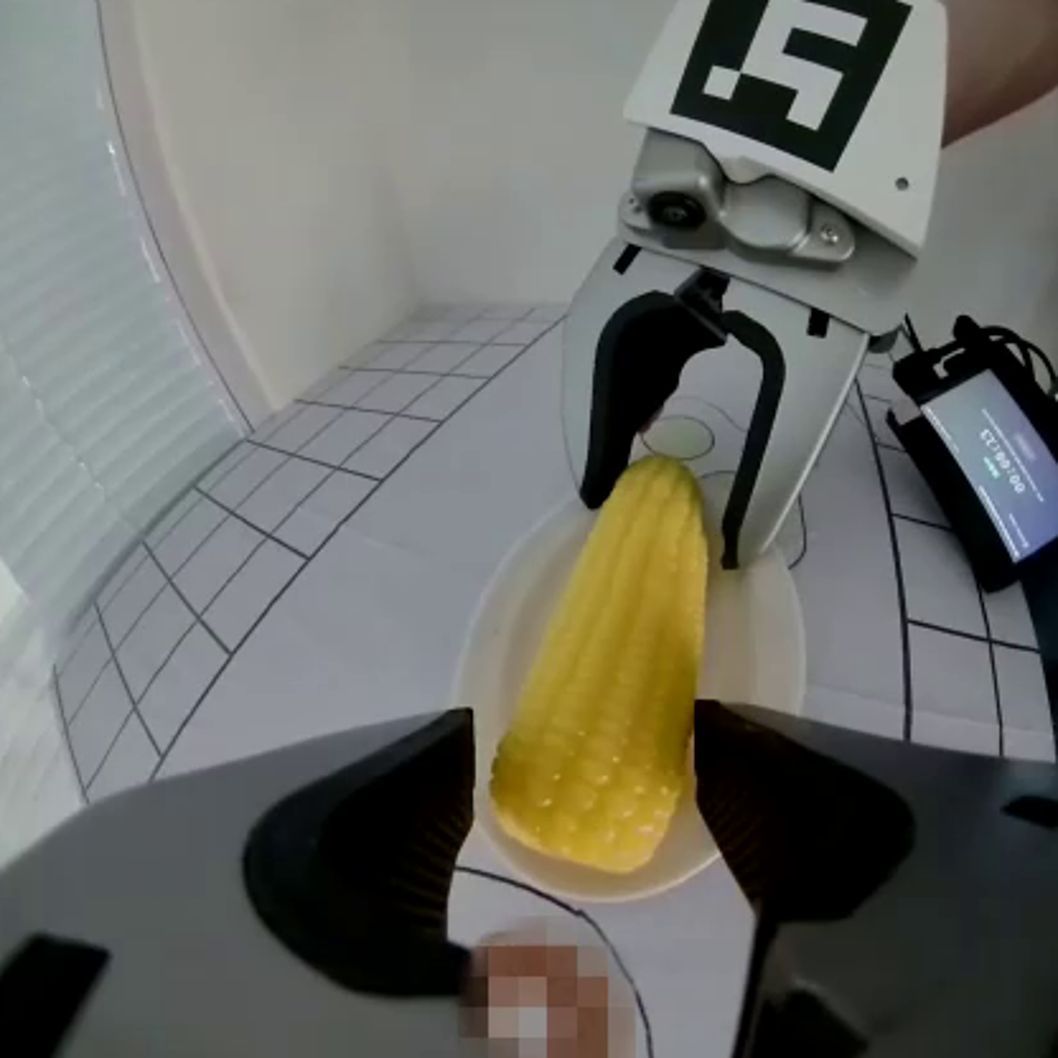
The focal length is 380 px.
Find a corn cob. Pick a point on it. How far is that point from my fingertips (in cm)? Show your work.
Where the fingertips would meet: at (600, 702), depth: about 11.0 cm
Corn cob: at (591, 769), depth: about 6.4 cm
Forward = object depth - fingertip depth = 6.4 - 11.0 = -4.6 cm
Right of the fingertips: about -0.5 cm
Down from the fingertips: about -0.8 cm
Distance = sqrt(forward^2 + right^2 + down^2) = sqrt((-4.6)^2 + (-0.5)^2 + (-0.8)^2) = 4.7 cm
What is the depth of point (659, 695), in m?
0.076
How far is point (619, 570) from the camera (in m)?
0.094
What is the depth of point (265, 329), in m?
0.291
